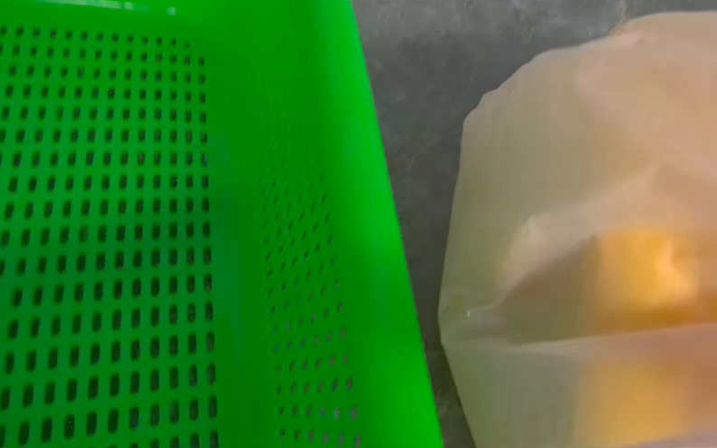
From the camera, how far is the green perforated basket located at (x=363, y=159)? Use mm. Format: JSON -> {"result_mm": 192}
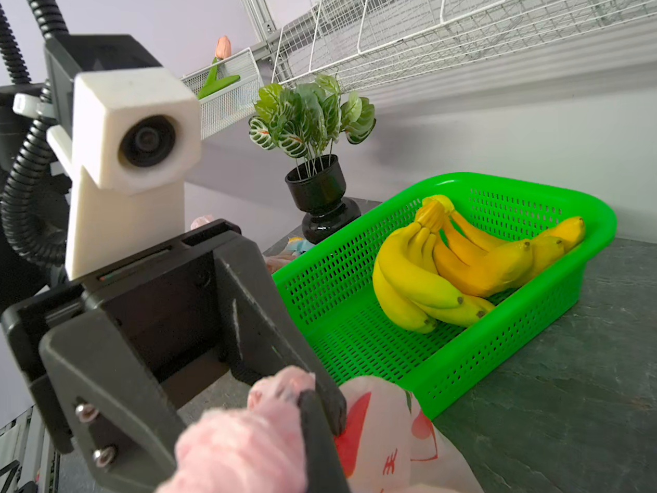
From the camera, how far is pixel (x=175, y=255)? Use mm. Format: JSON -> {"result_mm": 140}
